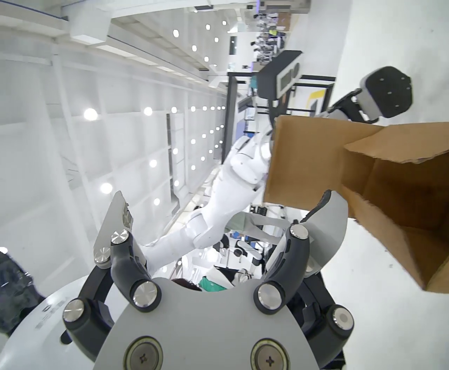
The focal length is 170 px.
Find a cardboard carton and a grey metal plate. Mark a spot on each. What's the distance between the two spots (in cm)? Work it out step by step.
Cardboard carton: at (373, 172), depth ≈ 15.0 cm
Grey metal plate: at (201, 330), depth ≈ 5.1 cm
Offset across the image ≈ 17.2 cm
Depth offset = 15.0 - 5.1 = 9.9 cm
Distance = sqrt(offset across the image^2 + depth offset^2) = sqrt(17.2^2 + 9.9^2) = 19.8 cm
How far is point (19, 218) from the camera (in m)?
2.751
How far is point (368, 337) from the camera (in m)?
0.182
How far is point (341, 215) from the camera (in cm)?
7.6
